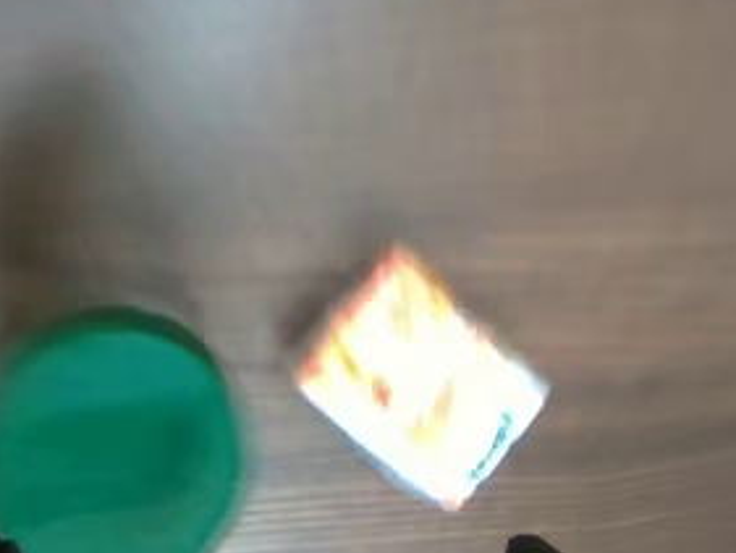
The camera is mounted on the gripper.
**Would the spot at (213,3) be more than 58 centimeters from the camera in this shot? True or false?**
False.

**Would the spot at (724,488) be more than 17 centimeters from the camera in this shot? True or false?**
True.

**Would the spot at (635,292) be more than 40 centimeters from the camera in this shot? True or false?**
False.

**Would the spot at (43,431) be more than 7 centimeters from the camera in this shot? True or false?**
True.

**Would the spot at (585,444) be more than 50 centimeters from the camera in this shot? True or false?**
False.

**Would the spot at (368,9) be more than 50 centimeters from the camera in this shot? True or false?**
False.

